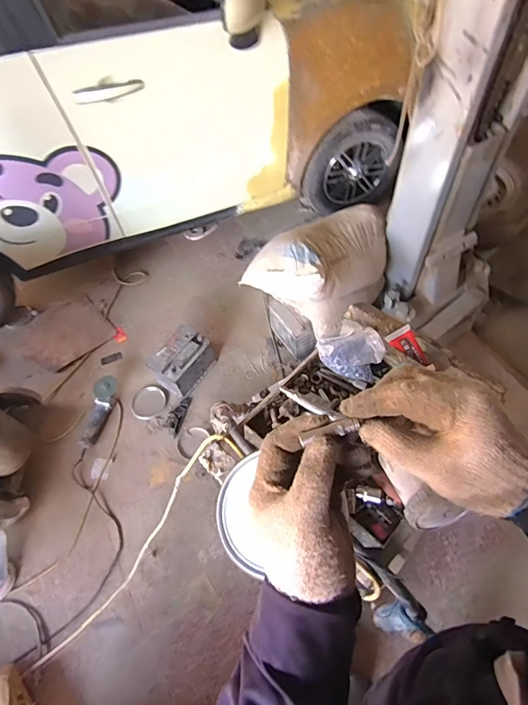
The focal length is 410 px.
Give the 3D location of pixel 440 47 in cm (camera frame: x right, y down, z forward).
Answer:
(45.1, -78.0, 105.8)

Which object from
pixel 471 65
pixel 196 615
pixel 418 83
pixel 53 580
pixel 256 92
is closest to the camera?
pixel 471 65

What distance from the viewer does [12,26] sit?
1289 millimetres

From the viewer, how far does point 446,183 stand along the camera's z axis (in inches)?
50.35

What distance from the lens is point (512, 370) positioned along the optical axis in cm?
165.8

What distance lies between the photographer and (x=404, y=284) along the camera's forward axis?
166.3cm

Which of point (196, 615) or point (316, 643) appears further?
point (196, 615)

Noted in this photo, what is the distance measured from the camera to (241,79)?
157.5 cm

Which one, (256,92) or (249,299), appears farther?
(249,299)

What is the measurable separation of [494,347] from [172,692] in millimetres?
1762

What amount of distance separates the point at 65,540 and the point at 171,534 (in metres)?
0.396

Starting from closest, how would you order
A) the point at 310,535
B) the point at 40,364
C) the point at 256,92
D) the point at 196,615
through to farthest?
the point at 310,535
the point at 196,615
the point at 256,92
the point at 40,364

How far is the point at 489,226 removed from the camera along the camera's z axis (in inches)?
75.99

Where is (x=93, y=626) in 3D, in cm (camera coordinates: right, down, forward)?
(-55.9, 89.6, 135.4)

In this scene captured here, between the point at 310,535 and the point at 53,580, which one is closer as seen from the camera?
the point at 310,535

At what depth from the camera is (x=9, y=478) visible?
5.023ft

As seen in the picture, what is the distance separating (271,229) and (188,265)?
495 mm

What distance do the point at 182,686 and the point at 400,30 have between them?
2.486m

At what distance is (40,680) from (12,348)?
1387mm

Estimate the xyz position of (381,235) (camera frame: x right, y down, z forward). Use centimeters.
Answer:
(45.7, -45.4, 160.4)

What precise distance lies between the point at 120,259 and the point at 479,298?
5.822 feet

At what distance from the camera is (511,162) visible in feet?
6.910

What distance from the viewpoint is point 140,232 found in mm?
1921
